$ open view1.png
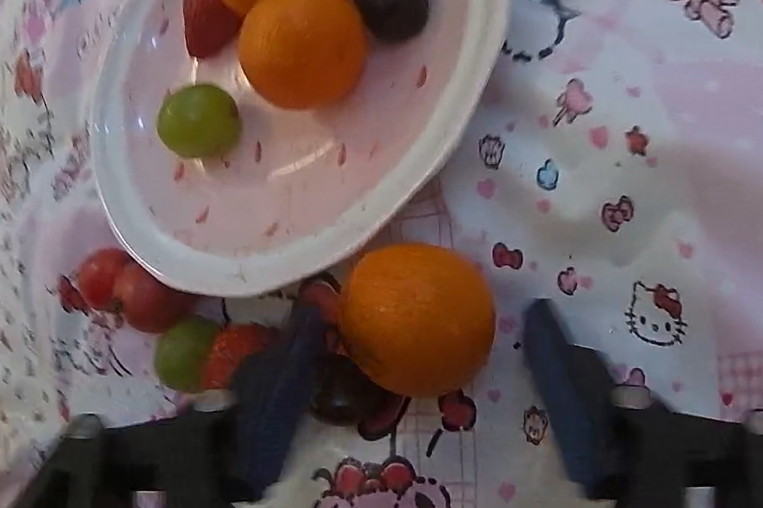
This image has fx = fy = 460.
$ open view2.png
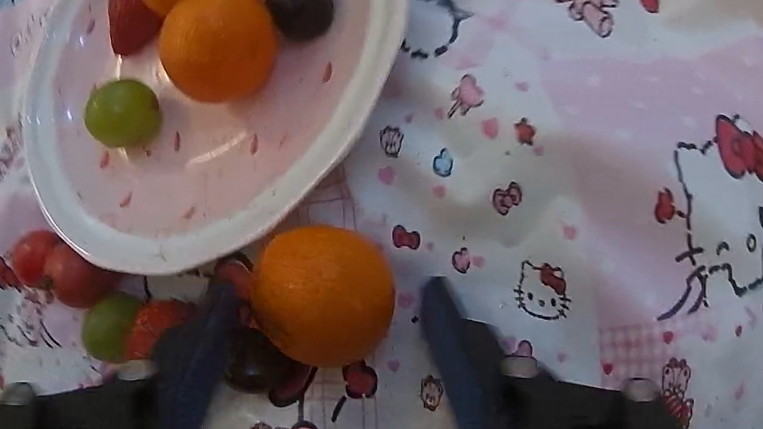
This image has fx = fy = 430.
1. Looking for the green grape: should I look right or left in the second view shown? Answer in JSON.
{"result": "left"}
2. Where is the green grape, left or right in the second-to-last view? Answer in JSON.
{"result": "left"}
